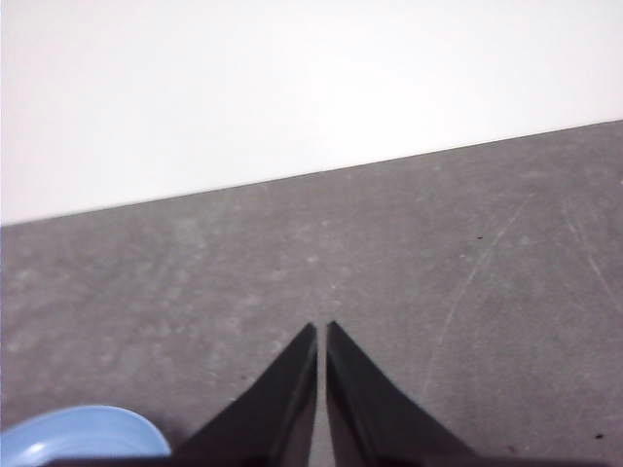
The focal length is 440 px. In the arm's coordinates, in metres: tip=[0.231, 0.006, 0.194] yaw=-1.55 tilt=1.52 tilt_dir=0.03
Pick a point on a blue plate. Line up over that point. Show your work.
Blue plate: at (85, 430)
Going straight down, the gripper lands: below the image
Offset right in the image ≈ -0.211 m
Offset up in the image ≈ 0.137 m
Image right, in the arm's axes = (cos(yaw), sin(yaw)) = (cos(-1.55), sin(-1.55)) = (0.021, -1.000)
Image up, in the arm's axes = (-sin(yaw), cos(yaw)) = (1.000, 0.021)
Move = offset right × image right + offset up × image up = -0.211 × (0.021, -1.000) + 0.137 × (1.000, 0.021) = (0.133, 0.214) m
Target = tip + move = (0.231, 0.006) + (0.133, 0.214) = (0.364, 0.220) m
Length of the move = √(0.133² + 0.214²) = 0.252 m
Lined up already (within 0.02 m)? 0.252 ≥ 0.02, so no
